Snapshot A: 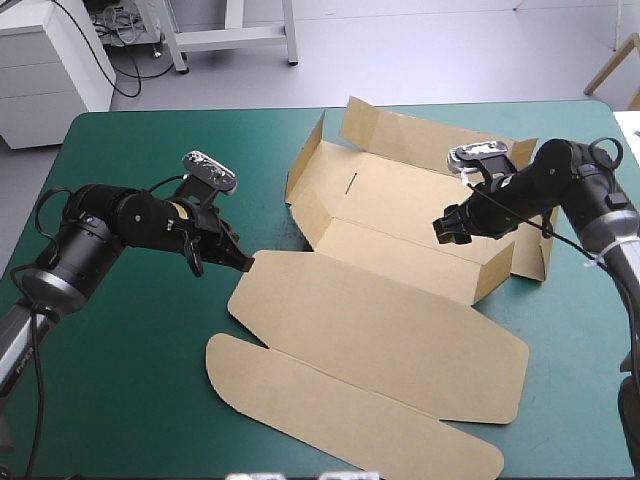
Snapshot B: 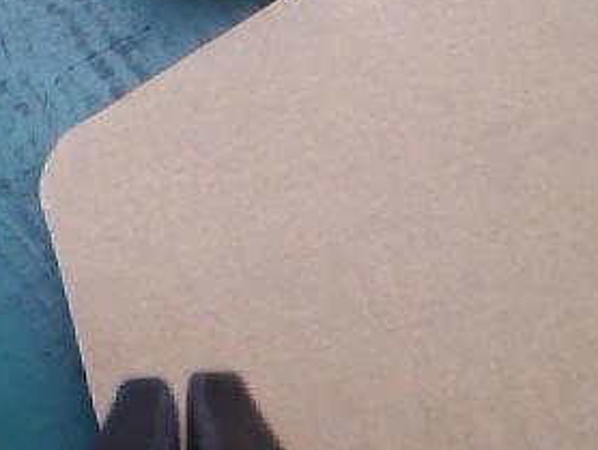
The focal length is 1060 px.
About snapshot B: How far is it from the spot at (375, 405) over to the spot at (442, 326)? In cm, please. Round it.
3
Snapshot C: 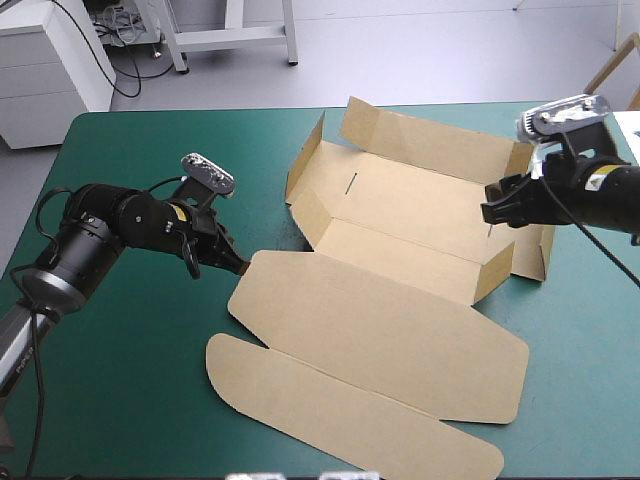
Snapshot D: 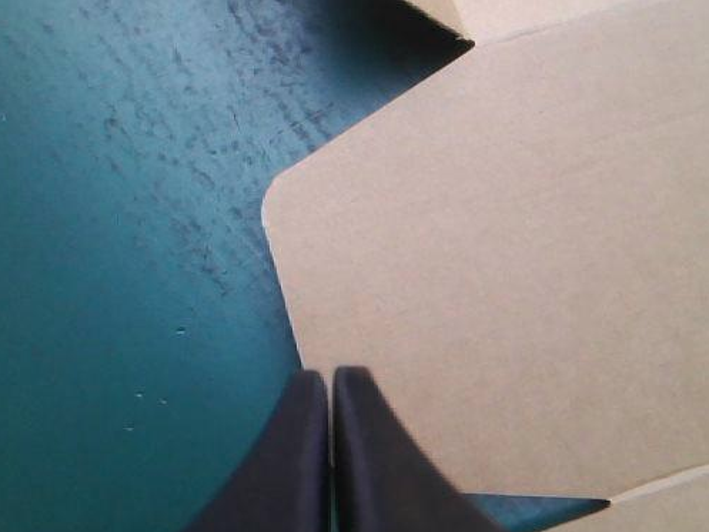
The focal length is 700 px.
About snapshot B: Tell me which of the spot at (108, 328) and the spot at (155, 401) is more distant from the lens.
spot at (108, 328)
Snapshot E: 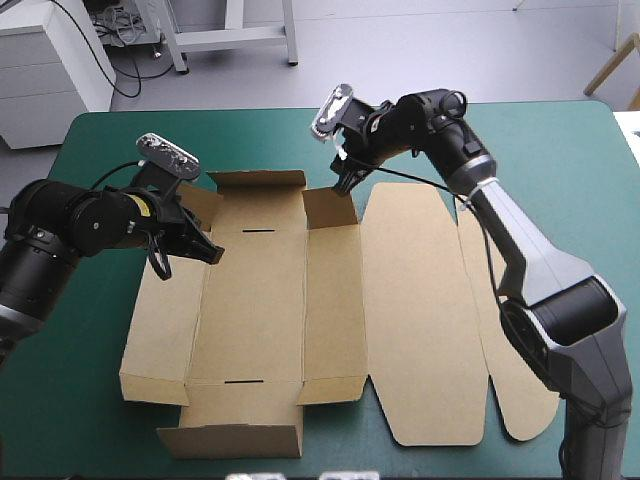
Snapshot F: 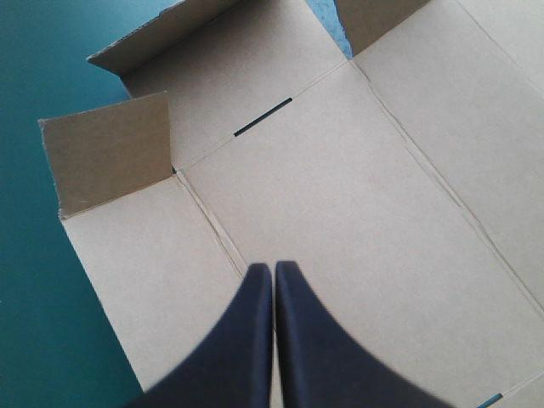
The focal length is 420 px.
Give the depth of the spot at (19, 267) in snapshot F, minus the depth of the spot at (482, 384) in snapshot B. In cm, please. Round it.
7
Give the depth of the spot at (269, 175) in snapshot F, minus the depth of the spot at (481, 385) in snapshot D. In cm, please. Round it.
7
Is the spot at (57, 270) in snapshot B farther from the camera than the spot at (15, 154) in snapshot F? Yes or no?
no
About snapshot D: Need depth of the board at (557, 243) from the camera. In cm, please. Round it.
29
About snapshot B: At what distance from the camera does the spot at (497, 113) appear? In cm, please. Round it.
30
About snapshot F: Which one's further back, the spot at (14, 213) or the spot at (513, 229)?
spot at (14, 213)
